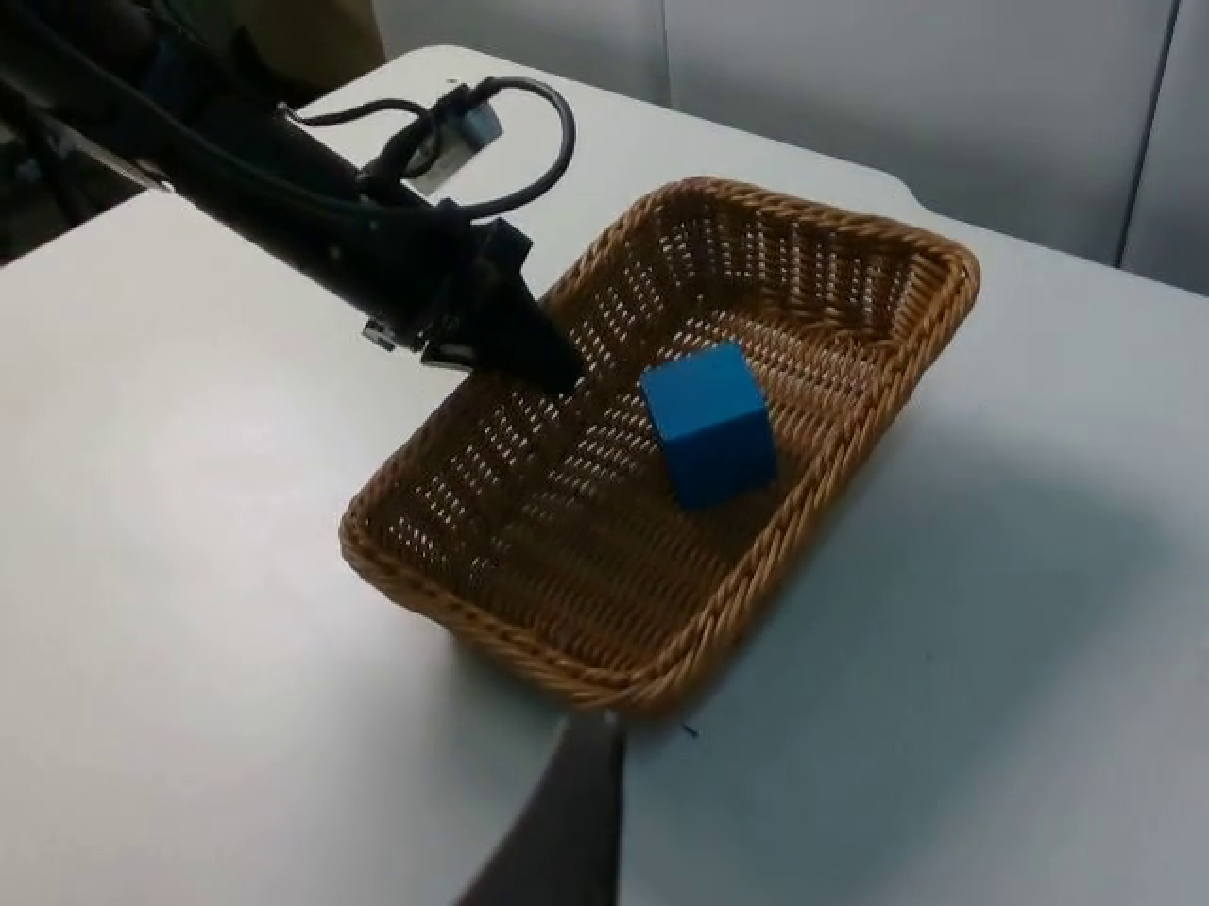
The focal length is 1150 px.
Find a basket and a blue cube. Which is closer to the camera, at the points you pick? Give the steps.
Basket: at (624, 682), depth ≈ 44.2 cm
Blue cube: at (709, 425), depth ≈ 54.3 cm
Comparison: 44.2 < 54.3
Closer: basket
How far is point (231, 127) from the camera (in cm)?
45.6
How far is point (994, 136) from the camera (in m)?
0.81
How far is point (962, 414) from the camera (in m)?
0.62
